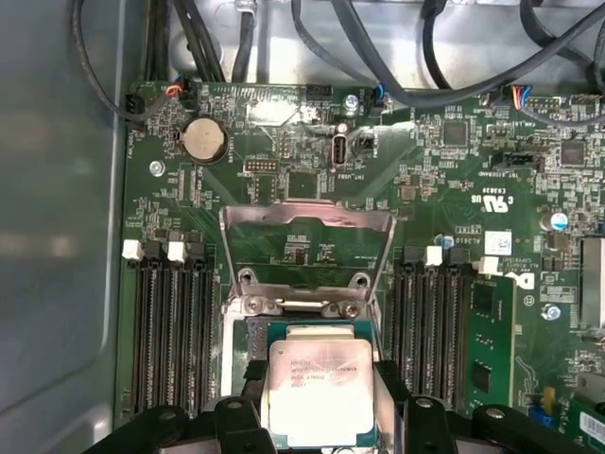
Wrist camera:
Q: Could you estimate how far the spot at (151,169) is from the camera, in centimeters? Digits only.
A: 18.4
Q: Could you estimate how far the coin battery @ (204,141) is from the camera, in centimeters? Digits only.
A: 17.9
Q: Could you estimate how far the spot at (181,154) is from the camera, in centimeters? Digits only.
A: 18.5
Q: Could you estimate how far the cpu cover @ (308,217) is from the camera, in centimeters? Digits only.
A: 18.4
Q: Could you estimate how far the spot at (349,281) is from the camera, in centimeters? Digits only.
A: 18.2
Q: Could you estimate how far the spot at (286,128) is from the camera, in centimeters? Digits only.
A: 18.5
